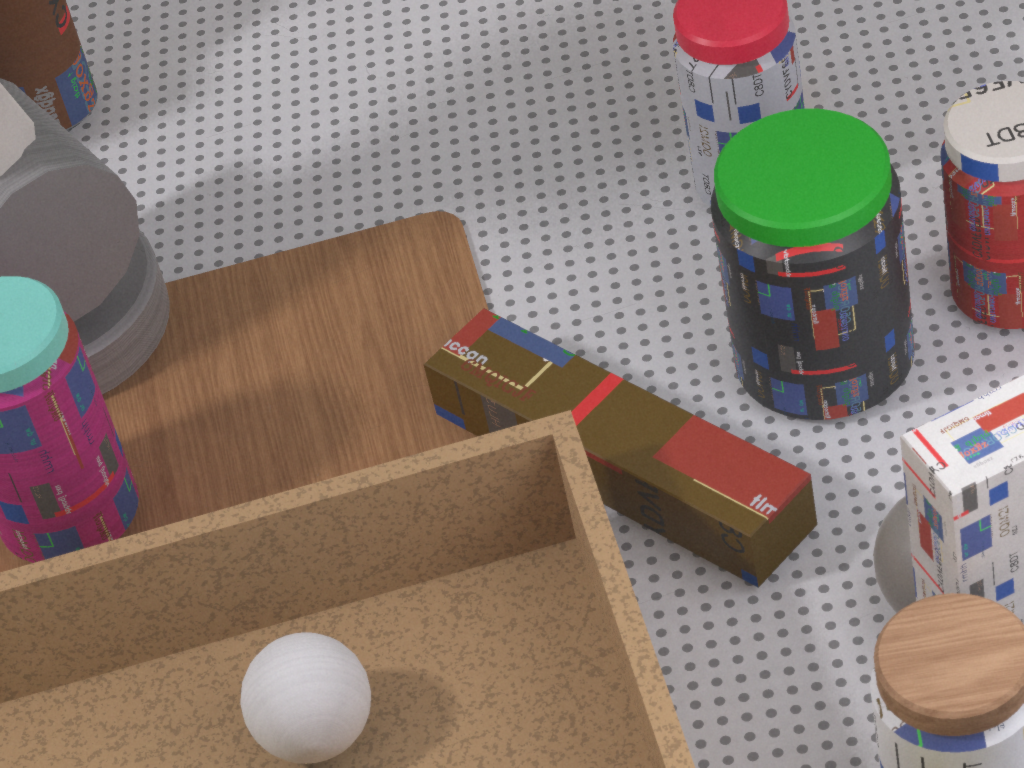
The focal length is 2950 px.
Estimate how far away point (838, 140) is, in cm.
133.2
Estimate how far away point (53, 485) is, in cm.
135.8
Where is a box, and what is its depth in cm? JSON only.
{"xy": [631, 446], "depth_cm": 134.7}
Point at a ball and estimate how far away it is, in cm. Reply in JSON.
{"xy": [305, 698], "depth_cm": 125.6}
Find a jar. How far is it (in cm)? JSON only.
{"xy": [813, 263], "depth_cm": 131.0}
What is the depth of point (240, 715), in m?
1.32
